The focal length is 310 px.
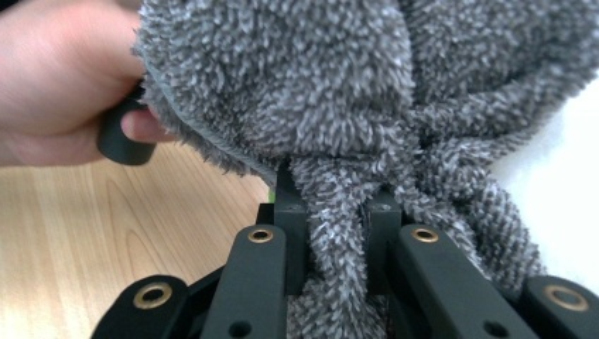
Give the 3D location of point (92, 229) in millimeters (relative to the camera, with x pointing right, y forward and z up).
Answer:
(-137, 202, -40)

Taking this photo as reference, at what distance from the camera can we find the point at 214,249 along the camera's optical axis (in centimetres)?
19.3

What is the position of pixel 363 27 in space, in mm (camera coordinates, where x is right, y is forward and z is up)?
(14, 66, 31)

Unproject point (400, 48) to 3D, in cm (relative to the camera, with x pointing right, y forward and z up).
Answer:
(2.2, 6.7, 2.7)

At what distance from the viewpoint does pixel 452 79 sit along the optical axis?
0.08m

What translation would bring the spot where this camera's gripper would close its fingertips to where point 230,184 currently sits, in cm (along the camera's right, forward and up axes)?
(-5.7, 10.8, -0.4)

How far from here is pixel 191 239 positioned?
197 mm

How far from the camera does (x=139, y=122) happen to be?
0.449 ft

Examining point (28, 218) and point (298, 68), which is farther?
point (28, 218)

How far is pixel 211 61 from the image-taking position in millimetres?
72

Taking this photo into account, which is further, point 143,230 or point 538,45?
point 143,230

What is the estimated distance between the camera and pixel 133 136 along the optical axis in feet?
0.45

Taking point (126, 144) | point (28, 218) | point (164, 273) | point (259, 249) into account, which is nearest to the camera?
point (259, 249)

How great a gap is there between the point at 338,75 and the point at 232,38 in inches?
1.10

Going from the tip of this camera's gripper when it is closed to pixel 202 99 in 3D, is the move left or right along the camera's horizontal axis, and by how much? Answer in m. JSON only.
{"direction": "left", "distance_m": 0.032}

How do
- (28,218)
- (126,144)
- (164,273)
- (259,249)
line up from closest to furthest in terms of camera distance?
(259,249), (126,144), (164,273), (28,218)

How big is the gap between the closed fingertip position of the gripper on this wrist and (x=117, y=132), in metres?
0.10

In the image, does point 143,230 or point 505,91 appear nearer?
point 505,91

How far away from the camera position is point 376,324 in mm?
75

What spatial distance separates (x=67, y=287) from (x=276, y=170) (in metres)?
0.17

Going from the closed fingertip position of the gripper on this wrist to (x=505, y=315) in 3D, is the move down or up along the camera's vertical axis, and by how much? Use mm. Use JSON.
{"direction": "down", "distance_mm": 17}

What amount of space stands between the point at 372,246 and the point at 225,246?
0.14 m

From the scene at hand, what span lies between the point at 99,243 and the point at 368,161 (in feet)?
0.63

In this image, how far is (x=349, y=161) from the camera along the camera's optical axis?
0.08m

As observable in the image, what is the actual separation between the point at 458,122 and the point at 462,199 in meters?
0.02

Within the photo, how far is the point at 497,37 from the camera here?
0.231ft
